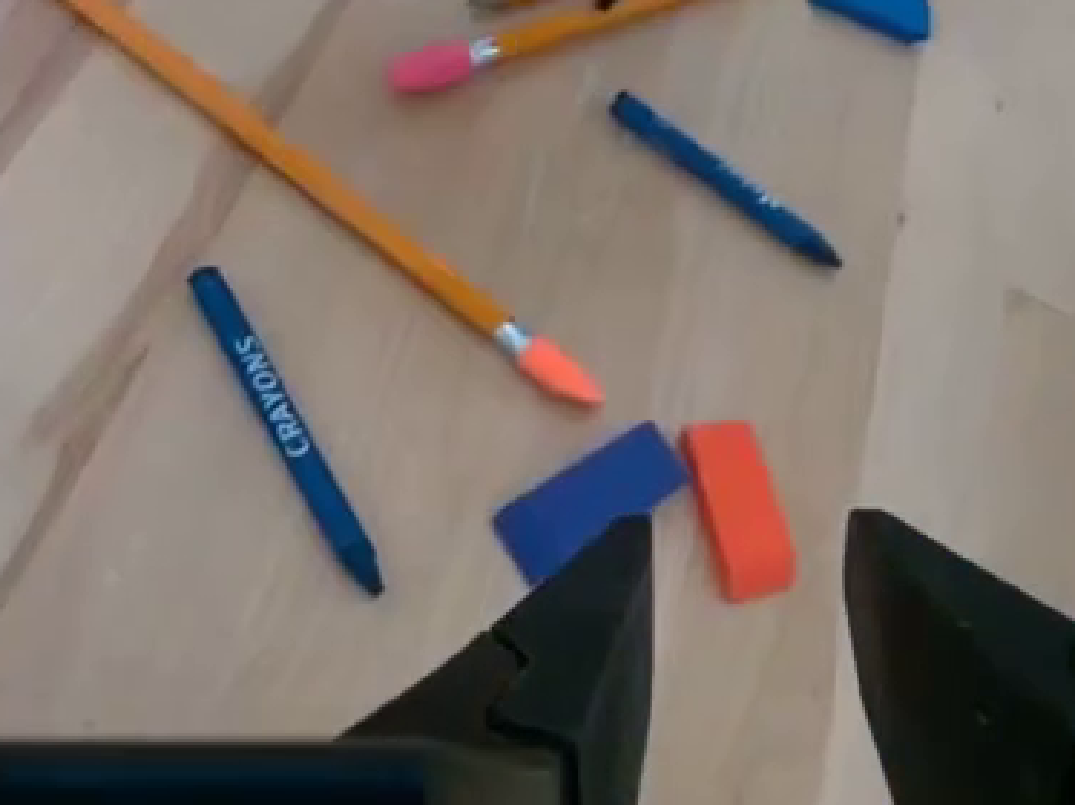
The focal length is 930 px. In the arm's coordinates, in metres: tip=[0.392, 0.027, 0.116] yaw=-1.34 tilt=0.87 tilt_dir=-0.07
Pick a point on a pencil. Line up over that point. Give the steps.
Pencil: pixel (547, 366)
Spot straight below the gripper: (521, 693)
Error right in the image ≈ -0.002 m
Error up in the image ≈ 0.081 m
Image right, in the arm's axes = (cos(yaw), sin(yaw)) = (cos(-1.34), sin(-1.34)) = (0.229, -0.973)
Image up, in the arm's axes = (-sin(yaw), cos(yaw)) = (0.973, 0.229)
Move = error right · image right + error up · image up = -0.002 · (0.229, -0.973) + 0.081 · (0.973, 0.229) = (0.078, 0.020) m
Target = tip + move = (0.392, 0.027) + (0.078, 0.020) = (0.470, 0.047) m
Length of the move = √(0.078² + 0.020²) = 0.081 m
Lined up already (within 0.02 m)? 0.081 ≥ 0.02, so no
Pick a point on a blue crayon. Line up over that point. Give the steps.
Blue crayon: pixel (245, 355)
Spot straight below the gripper: (521, 693)
Error right in the image ≈ -0.073 m
Error up in the image ≈ 0.071 m
Image right, in the arm's axes = (cos(yaw), sin(yaw)) = (cos(-1.34), sin(-1.34)) = (0.229, -0.973)
Image up, in the arm's axes = (-sin(yaw), cos(yaw)) = (0.973, 0.229)
Move = error right · image right + error up · image up = -0.073 · (0.229, -0.973) + 0.071 · (0.973, 0.229) = (0.052, 0.087) m
Target = tip + move = (0.392, 0.027) + (0.052, 0.087) = (0.444, 0.114) m
Length of the move = √(0.052² + 0.087²) = 0.101 m
Lined up already (within 0.02 m)? 0.101 ≥ 0.02, so no
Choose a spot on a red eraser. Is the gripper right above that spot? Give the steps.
Red eraser: pixel (745, 518)
Spot straight below the gripper: (521, 693)
Error right in the image ≈ 0.055 m
Error up in the image ≈ 0.047 m
Image right, in the arm's axes = (cos(yaw), sin(yaw)) = (cos(-1.34), sin(-1.34)) = (0.229, -0.973)
Image up, in the arm's axes = (-sin(yaw), cos(yaw)) = (0.973, 0.229)
Move = error right · image right + error up · image up = 0.055 · (0.229, -0.973) + 0.047 · (0.973, 0.229) = (0.058, -0.043) m
Target = tip + move = (0.392, 0.027) + (0.058, -0.043) = (0.450, -0.016) m
Length of the move = √(0.058² + (-0.043)²) = 0.072 m
Lined up (within 0.02 m)? 0.072 ≥ 0.02, so no
